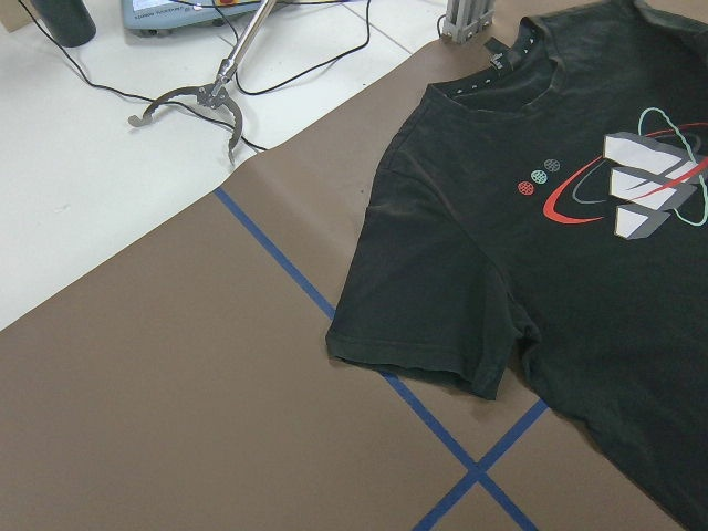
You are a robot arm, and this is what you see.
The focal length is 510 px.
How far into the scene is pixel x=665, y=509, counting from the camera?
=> The depth is 41.8 cm.
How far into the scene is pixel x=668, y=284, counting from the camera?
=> The depth is 50.8 cm.
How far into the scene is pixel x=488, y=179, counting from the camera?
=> The depth is 57.5 cm.
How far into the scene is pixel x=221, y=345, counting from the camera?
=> The depth is 49.9 cm.
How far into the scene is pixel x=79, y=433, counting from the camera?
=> The depth is 46.5 cm.
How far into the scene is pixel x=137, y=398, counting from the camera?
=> The depth is 47.8 cm.
